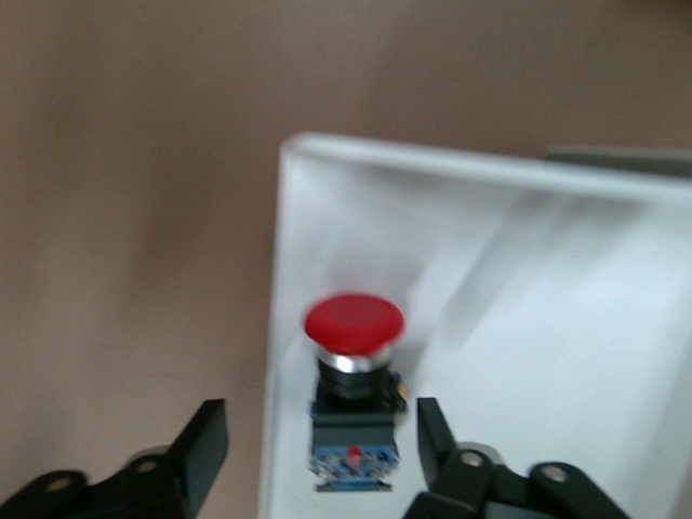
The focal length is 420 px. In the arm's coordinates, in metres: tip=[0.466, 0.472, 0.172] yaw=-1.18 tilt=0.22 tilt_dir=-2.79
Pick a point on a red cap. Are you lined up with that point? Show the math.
Red cap: at (349, 323)
Where the gripper would land: (327, 340)
Offset right in the picture ≈ 0.012 m
Offset up in the picture ≈ 0.007 m
Picture right, in the arm's axes = (cos(yaw), sin(yaw)) = (cos(-1.18), sin(-1.18)) = (0.381, -0.925)
Picture up, in the arm's axes = (-sin(yaw), cos(yaw)) = (0.925, 0.381)
Move = offset right × picture right + offset up × picture up = 0.012 × (0.381, -0.925) + 0.007 × (0.925, 0.381) = (0.011, -0.008) m
Goal = tip + move = (0.466, 0.472) + (0.011, -0.008) = (0.477, 0.464) m
Length of the move = √(0.011² + (-0.008)²) = 0.014 m
Lined up (within 0.02 m)? 0.014 < 0.02, so yes
